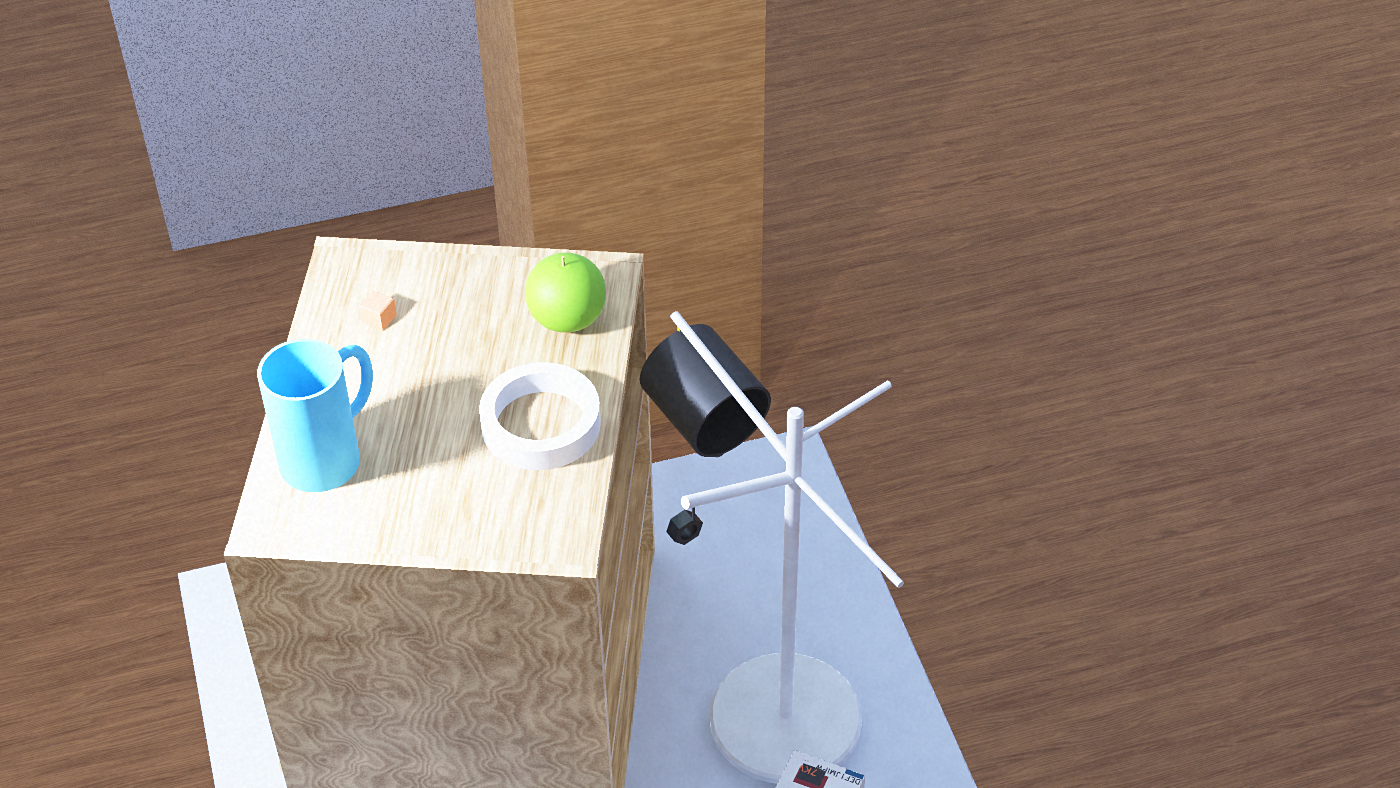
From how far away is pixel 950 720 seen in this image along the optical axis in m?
3.17

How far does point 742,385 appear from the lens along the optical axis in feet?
6.41

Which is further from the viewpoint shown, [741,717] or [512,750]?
[741,717]

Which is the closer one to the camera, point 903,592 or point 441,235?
point 903,592

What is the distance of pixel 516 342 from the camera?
194.9 cm

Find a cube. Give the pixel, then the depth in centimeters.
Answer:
(377, 310), 194.6 centimeters

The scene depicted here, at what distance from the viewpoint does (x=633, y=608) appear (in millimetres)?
2275

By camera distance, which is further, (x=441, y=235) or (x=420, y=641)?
(x=441, y=235)

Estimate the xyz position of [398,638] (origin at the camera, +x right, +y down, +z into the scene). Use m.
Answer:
(-0.253, 0.205, 1.856)

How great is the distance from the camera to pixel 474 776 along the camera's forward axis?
6.577ft

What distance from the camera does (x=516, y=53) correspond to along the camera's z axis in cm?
294.7

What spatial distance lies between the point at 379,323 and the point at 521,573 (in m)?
0.31

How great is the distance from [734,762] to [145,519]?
1.58 meters

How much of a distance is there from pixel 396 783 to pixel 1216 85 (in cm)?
260.2

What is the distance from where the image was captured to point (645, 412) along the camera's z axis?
216.6 centimetres

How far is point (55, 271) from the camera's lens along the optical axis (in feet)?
12.51

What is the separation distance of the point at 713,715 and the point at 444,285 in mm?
515

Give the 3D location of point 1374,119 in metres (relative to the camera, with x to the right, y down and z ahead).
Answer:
(1.232, -0.502, 4.048)

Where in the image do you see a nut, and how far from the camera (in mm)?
[684, 527], 1866 mm
